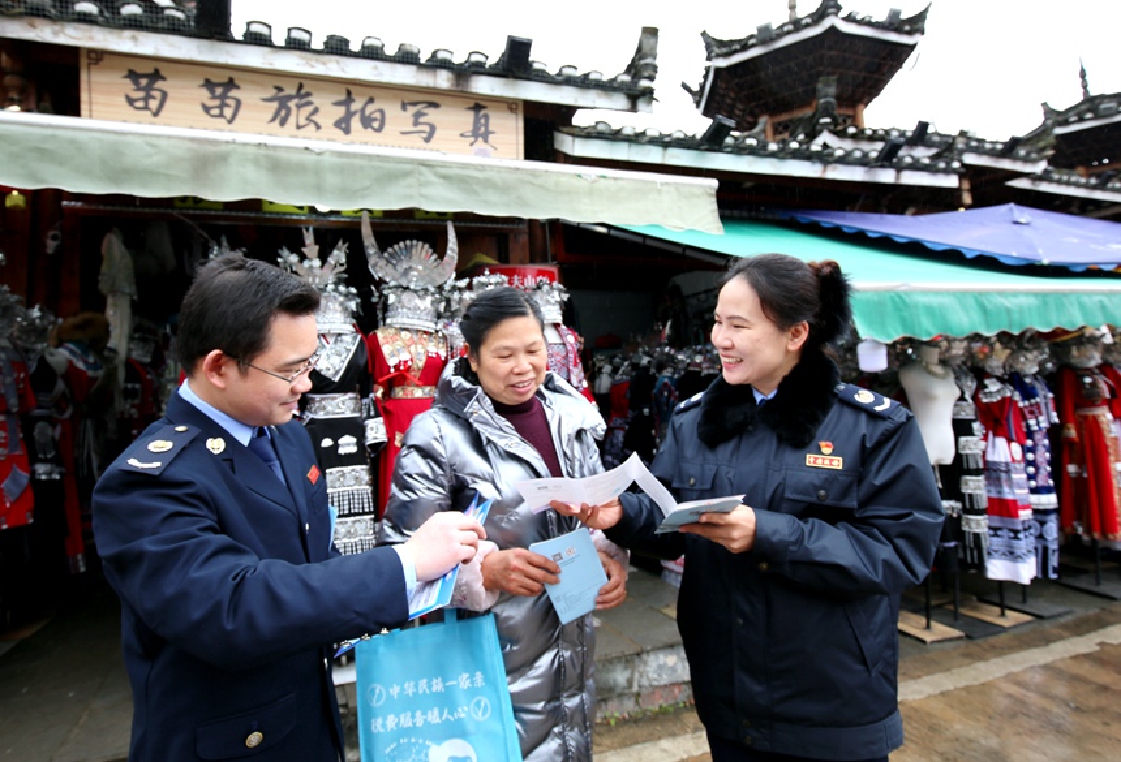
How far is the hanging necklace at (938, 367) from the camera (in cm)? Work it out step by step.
Opposite edges: (920, 360), (952, 377)
True size ~ 25.2 cm
Size in pixels = sqrt((952 - 920)**2 + (377 - 360)**2) = 36 px
Focal length ~ 610 px
Distance from the camera = focal length * true size / size in pixels = 610 * 25.2 / 36 = 427.0 cm
